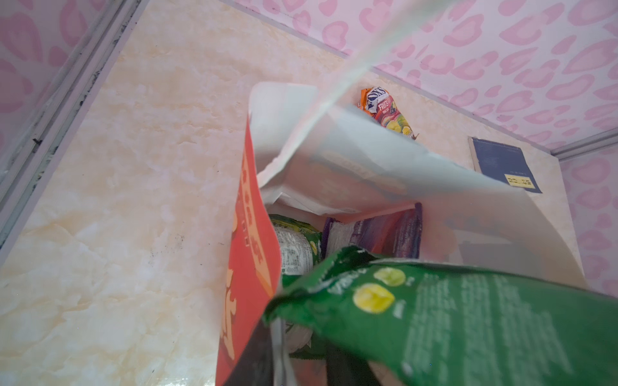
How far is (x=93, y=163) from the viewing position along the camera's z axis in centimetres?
29.4

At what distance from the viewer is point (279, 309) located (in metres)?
0.082

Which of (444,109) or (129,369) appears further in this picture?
(444,109)

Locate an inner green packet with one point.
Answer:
(294,248)

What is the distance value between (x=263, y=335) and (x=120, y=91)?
41.1 cm

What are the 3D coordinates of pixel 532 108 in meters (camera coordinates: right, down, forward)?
(0.606, -0.206, 0.566)

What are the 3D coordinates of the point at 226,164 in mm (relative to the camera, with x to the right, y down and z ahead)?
(-122, -42, 347)

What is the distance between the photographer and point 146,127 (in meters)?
0.326

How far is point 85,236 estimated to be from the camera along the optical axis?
27.1cm

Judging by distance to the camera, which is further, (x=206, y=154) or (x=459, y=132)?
(x=459, y=132)

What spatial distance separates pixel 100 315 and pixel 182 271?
3.73 inches

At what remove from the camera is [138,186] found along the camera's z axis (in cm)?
30.2

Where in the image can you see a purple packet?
[374,234]

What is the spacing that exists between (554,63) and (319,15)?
1.676 ft

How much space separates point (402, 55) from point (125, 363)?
0.699m

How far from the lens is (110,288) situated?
0.266m

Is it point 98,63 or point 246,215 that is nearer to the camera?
point 246,215

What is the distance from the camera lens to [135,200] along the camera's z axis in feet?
0.975

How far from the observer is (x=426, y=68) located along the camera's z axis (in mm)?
517
